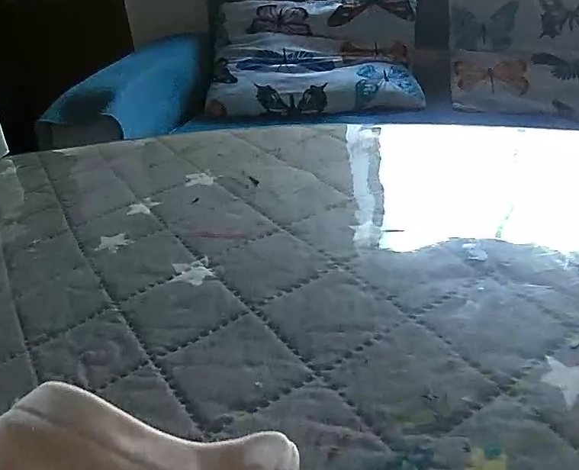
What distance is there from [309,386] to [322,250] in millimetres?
100

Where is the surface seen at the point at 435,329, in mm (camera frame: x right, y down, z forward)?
(64, 40, 240)

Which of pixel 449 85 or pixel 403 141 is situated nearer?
pixel 403 141

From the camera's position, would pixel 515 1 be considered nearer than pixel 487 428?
No

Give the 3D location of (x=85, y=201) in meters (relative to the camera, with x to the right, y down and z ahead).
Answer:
(-0.154, -0.030, 0.413)

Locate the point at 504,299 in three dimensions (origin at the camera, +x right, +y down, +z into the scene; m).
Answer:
(0.102, 0.027, 0.253)

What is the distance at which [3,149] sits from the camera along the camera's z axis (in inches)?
21.61

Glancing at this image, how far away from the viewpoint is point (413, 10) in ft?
5.21

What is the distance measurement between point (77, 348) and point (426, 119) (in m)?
1.32

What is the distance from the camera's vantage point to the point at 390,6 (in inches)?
62.75

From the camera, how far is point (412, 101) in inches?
58.67

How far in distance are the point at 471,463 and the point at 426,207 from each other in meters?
0.19

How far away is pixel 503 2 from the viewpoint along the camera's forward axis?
4.888 feet

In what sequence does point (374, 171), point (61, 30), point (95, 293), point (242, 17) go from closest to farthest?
point (95, 293)
point (374, 171)
point (242, 17)
point (61, 30)

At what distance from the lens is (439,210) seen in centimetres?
33.2

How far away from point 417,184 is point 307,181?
7.3cm

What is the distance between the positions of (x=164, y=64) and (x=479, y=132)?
1.25 meters

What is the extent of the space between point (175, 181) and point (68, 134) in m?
1.01

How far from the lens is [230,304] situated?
0.27 meters

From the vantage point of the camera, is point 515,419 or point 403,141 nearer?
point 515,419

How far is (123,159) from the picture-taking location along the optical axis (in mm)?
473

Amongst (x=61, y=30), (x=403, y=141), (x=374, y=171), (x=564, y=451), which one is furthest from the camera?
(x=61, y=30)

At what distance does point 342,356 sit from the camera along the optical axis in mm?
233
